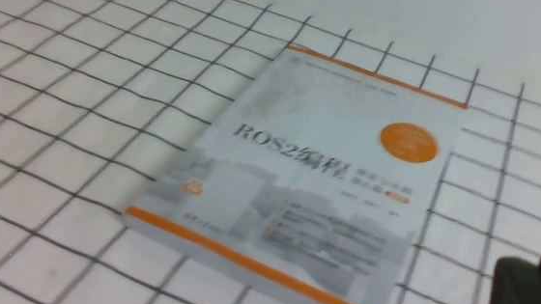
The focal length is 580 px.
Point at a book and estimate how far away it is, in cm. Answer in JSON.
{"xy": [299, 197], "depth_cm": 43.6}
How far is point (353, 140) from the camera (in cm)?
49.5
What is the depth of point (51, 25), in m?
0.579
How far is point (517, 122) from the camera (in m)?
0.581
